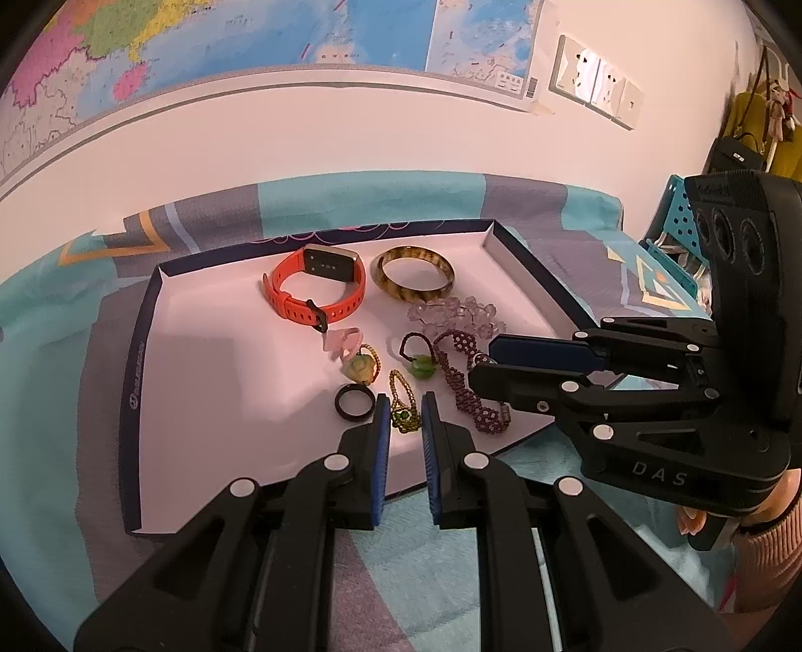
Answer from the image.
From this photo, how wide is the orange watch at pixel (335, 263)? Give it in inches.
2.7 inches
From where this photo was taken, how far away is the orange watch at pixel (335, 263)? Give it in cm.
21.7 centimetres
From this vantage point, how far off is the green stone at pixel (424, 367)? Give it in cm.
17.8 centimetres
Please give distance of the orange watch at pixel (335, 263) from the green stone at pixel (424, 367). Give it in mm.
101 millimetres
